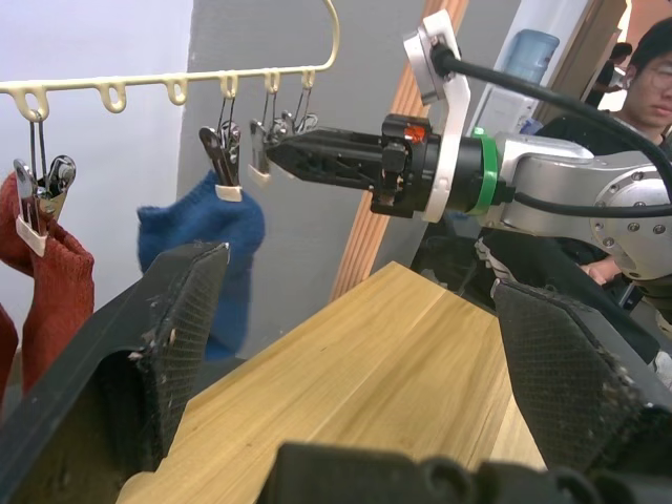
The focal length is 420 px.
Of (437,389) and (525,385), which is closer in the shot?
(525,385)

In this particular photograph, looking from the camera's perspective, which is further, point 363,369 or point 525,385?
point 363,369

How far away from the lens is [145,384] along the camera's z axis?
63mm

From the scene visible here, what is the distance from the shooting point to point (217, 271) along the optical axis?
0.096 m

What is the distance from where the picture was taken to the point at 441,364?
493 millimetres

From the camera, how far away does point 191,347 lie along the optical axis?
3.08 inches

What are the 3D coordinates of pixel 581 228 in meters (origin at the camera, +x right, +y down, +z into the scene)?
(0.154, -0.016, 0.258)

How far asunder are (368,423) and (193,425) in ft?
0.523

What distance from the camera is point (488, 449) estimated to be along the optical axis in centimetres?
39.2

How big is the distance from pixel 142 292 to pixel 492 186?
236mm

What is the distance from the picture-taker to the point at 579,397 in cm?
7.1

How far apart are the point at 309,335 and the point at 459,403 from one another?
0.183 meters

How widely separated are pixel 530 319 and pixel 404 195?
0.188 metres

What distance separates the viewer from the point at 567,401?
74 mm

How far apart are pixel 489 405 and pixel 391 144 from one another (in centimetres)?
32.1

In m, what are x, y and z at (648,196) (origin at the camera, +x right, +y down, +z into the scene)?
(0.174, -0.032, 0.228)

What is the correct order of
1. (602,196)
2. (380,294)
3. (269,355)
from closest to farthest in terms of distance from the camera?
(602,196) < (269,355) < (380,294)

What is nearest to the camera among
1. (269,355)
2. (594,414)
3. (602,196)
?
(594,414)

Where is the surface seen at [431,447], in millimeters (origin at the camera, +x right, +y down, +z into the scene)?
(89, 182, 386)

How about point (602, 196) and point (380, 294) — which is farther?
point (380, 294)

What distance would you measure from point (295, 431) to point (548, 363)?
1.066 feet

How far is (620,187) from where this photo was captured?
232mm

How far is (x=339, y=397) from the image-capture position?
1.357 ft
